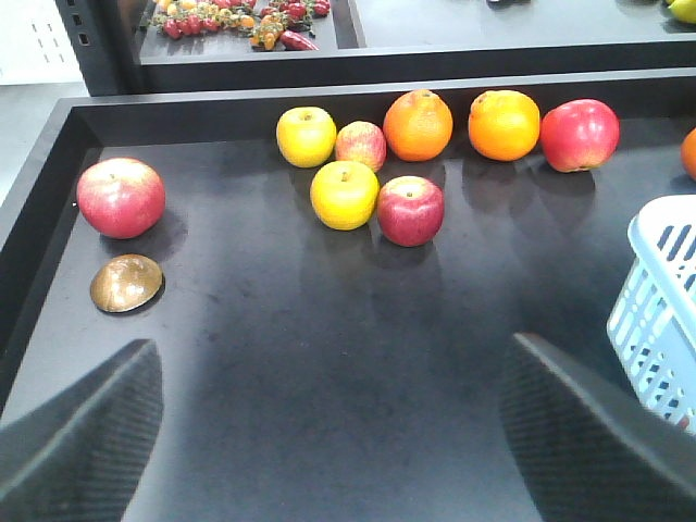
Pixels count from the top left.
Estimate the distance from the camera to the point at (241, 85). Answer in centimeters. Digits only.
82.7

How far is the point at (692, 464) from me, looking through this camera, in centimeters? Digits only.
7.2

Need depth of the point at (44, 394) from the camera. Answer in centimeters. Digits only.
49.5

How far does the camera sit from the point at (349, 393), in centimeters? Digits only.
49.5

What is the depth value of the point at (582, 376), in centimeters? Digits only.
9.7

How distant is the point at (349, 393) from the point at (241, 85), in centimeters? Digits only.
52.4

How much distance separates the camera from the point at (39, 299), in centimeters? Digits only.
57.1

